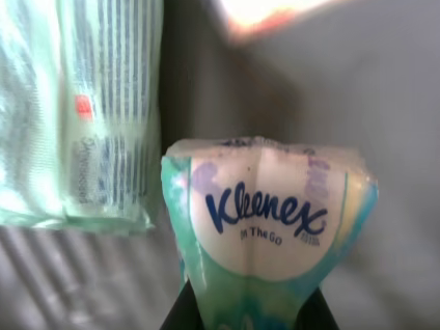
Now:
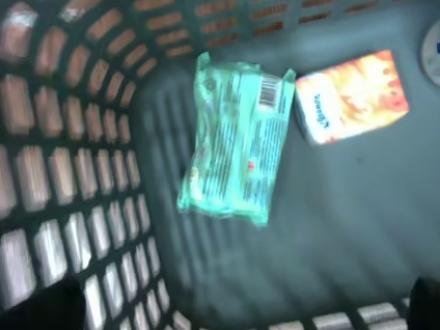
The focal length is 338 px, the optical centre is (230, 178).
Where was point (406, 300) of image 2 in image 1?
on the gripper
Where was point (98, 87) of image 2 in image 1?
out of view
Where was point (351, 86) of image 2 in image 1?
out of view
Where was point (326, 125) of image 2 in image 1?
out of view
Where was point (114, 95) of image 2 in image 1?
out of view
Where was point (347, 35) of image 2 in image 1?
out of view
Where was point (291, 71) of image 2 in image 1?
out of view
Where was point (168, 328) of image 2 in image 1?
out of view
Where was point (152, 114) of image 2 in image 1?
out of view
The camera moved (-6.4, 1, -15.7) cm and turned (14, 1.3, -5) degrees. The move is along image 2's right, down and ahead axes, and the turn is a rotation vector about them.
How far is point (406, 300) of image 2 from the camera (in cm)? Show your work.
Match in image 1: it moves with the camera, so can't triangulate
Depth by eye ≈ 8.4 cm
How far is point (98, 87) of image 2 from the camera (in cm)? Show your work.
Match in image 1: out of view, so can't triangulate
Depth by eye ≈ 21.6 cm
